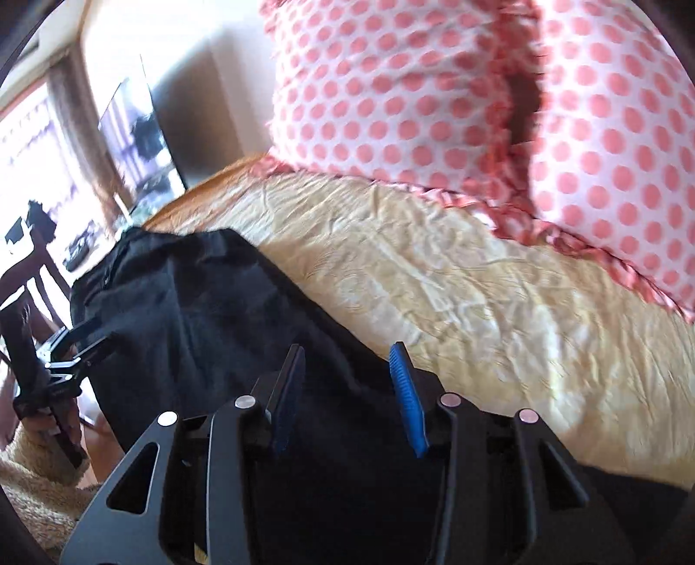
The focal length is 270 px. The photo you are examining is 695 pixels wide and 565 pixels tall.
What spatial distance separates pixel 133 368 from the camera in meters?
0.212

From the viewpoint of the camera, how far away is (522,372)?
0.167 meters

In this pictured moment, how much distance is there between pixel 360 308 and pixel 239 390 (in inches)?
4.96

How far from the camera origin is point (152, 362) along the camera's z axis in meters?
0.217

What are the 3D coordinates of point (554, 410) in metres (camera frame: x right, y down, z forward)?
(0.153, 0.095, 0.138)

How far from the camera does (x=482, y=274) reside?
239mm

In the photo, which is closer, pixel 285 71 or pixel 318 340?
pixel 318 340

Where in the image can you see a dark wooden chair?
(20, 273)

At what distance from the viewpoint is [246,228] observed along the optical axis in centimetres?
35.9

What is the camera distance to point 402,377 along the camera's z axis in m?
0.092

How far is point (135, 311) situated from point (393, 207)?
363 mm

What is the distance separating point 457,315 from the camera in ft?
0.702

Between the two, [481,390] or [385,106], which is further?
[385,106]

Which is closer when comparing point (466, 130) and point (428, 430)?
point (428, 430)

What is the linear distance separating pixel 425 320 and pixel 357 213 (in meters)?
0.178

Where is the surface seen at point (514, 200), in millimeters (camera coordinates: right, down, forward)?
(207, -103, 274)

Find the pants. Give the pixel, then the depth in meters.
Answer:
[195,313], 0.252 meters

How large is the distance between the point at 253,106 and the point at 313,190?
438 mm

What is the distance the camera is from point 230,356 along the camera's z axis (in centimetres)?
21.3
